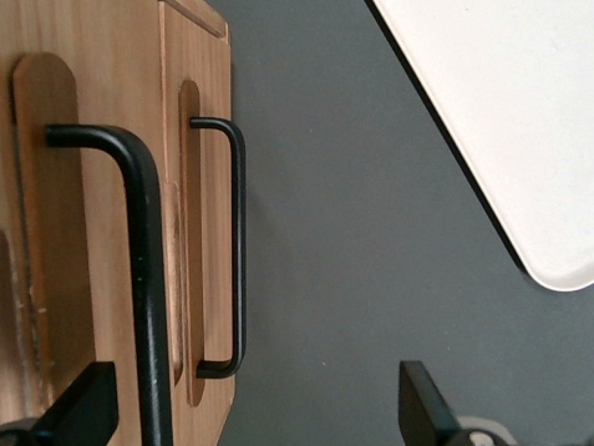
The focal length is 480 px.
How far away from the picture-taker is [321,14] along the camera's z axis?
38.6 cm

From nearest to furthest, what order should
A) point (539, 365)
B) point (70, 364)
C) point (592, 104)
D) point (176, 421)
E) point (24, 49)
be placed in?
point (24, 49), point (70, 364), point (176, 421), point (592, 104), point (539, 365)

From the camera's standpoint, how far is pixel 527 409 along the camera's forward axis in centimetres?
44.6

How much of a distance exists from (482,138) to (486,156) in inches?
0.58

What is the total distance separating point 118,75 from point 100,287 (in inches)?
3.46

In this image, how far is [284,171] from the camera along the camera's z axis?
1.371 ft

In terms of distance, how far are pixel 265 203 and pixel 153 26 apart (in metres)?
0.213

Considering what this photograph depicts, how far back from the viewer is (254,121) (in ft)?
1.347

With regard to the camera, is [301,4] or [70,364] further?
[301,4]

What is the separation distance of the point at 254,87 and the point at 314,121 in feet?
0.192

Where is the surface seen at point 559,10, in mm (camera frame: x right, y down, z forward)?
(204, -165, 370)

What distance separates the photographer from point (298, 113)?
1.331 feet

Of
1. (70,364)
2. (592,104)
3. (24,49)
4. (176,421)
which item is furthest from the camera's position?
(592,104)

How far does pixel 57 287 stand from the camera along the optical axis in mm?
154

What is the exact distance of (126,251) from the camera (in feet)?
0.683

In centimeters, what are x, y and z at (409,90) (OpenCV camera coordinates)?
(9.2, -10.9, 39.3)

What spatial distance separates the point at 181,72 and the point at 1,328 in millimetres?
185

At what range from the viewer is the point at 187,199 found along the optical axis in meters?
0.270

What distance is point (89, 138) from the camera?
14.5 centimetres

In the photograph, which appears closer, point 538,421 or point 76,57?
point 76,57

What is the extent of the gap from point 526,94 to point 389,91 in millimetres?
108

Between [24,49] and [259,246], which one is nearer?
[24,49]

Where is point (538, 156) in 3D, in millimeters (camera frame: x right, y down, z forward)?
(197, -55, 395)
